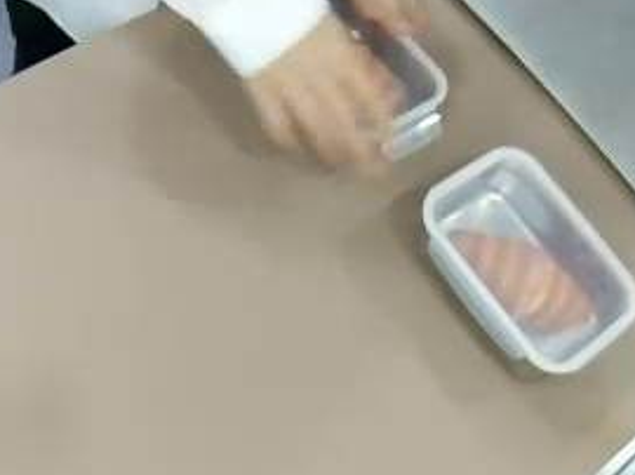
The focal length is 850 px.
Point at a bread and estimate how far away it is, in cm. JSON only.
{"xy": [520, 276], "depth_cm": 71.1}
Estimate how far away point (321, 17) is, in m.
0.631
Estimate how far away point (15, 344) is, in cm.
66.6
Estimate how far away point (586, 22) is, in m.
0.870
